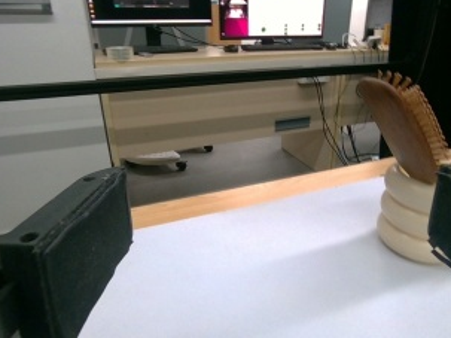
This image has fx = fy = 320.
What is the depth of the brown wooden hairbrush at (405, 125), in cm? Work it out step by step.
Actual span ≈ 5.3 cm
Edge pixels: (384, 138), (432, 111)
Span in pixels = √((432 - 384)² + (138 - 111)²) = 55 px
Depth = focal length × actual span / span in pixels = 320 × 5.3 / 55 = 30.8 cm
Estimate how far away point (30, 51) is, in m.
1.16
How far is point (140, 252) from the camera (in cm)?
39.6
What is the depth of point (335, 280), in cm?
35.2
